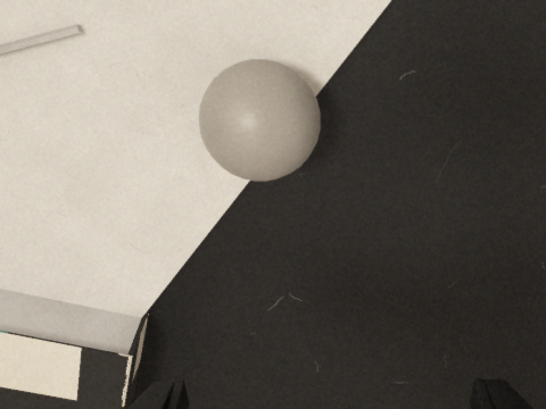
sideways offset the ball vs gripper
Measure in millimeters. Use a full sentence.
Centering the tool tip on the ball calls for a sideways translation of 22 mm left.
Is the robot's tool lined up with the spot at (397, 113), allowing 10 mm of error? Write 1 for yes and 0 for no.
0
Is the target, the driver bit, left or right of where the fingers are? Use a full sentence.
The driver bit is positioned to the gripper's left.
Is the robot's tool lined up with the spot at (372, 184), allowing 50 mm of error? Write 1 for yes and 0 for no.
1
how far do I still have to push forward to be even with the driver bit
Measure in millimeters. Use a full sentence.
The approach depth from the fingertips to the driver bit is about 118 mm.
